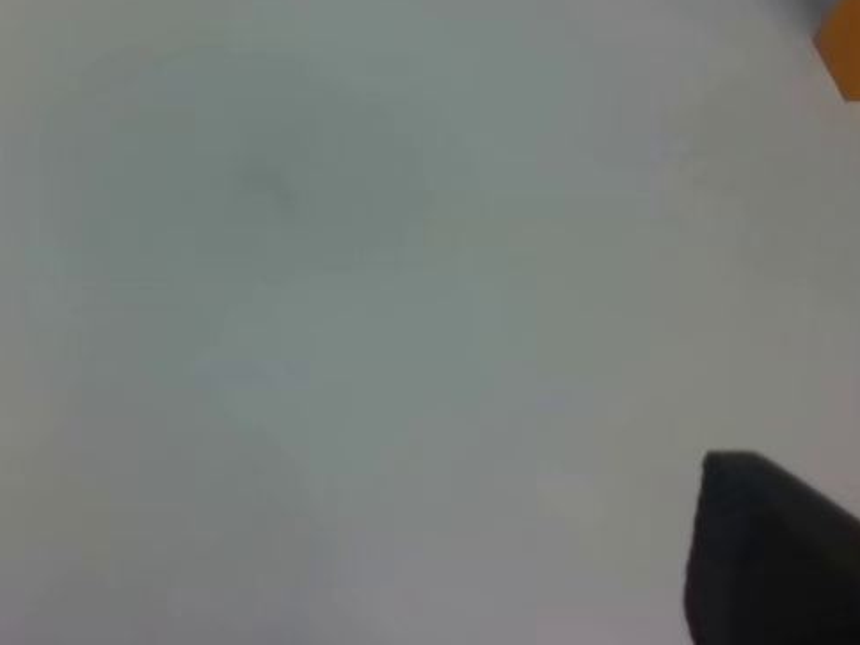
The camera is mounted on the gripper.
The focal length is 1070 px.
Along the gripper's pointing direction, would the orange block lie beyond a 16 cm advance? True or false?
True.
The gripper must shift which way to line up with the orange block, left or right?
Right.
